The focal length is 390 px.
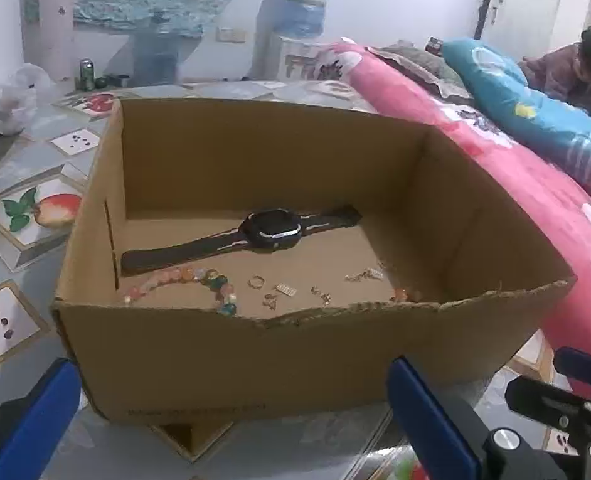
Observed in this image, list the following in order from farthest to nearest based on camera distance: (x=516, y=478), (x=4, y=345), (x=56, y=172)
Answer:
(x=56, y=172) > (x=4, y=345) > (x=516, y=478)

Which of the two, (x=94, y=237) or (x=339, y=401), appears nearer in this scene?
(x=94, y=237)

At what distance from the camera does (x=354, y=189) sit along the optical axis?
391 mm

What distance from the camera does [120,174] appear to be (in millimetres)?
295

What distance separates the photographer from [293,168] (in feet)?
1.176

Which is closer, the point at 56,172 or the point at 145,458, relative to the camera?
the point at 145,458

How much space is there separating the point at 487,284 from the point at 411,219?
0.124 meters

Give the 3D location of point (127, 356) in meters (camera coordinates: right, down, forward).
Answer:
(-0.068, 0.048, 0.141)

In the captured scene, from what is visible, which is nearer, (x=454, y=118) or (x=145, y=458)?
(x=145, y=458)

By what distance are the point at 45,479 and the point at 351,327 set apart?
187 mm

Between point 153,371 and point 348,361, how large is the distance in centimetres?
9.2

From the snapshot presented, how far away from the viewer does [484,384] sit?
0.271m

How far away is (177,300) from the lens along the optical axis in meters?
0.269

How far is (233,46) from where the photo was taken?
2.056m

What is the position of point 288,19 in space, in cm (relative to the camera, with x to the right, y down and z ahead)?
(0.5, -123.2, 190.3)

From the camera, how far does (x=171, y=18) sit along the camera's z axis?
5.988 ft

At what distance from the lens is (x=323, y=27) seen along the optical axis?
6.873ft

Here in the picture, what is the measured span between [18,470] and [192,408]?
13.5cm

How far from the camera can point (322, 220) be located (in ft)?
1.237

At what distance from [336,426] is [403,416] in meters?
0.141

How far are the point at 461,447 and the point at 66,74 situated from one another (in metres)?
2.281

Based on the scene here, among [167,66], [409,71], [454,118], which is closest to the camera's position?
[454,118]

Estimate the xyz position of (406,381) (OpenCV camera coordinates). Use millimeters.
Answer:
(33, 39, 101)
